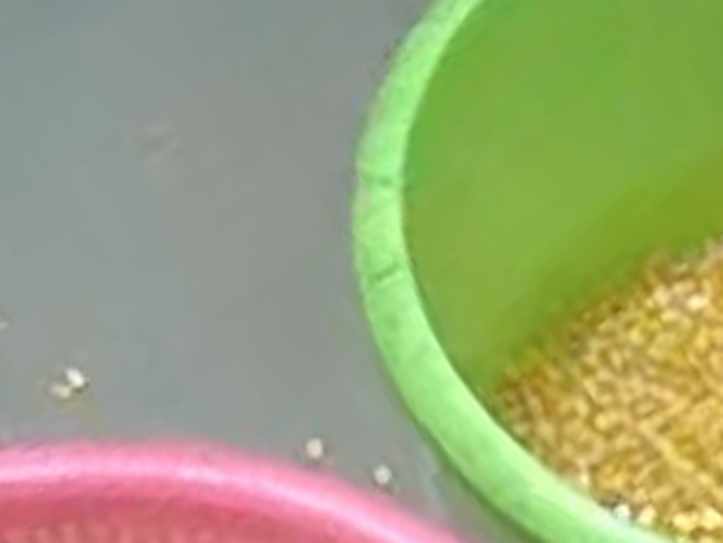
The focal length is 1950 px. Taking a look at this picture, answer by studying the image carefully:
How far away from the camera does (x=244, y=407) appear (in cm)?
132.2

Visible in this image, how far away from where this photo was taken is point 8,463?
481 mm

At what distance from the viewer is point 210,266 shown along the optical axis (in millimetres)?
1359

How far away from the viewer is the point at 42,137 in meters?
1.32

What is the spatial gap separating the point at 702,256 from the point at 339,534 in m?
0.50

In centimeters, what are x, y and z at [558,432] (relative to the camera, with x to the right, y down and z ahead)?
(9.2, 7.5, 90.5)

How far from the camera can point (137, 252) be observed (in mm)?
1332

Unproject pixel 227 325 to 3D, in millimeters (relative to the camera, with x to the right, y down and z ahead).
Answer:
(-89, 36, 1337)

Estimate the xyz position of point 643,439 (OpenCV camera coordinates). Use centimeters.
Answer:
(13.0, 7.8, 89.3)

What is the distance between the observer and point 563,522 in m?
0.63

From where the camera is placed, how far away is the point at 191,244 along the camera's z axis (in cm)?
135.3

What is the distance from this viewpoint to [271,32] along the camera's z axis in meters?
1.39

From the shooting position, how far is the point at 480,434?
64.5cm
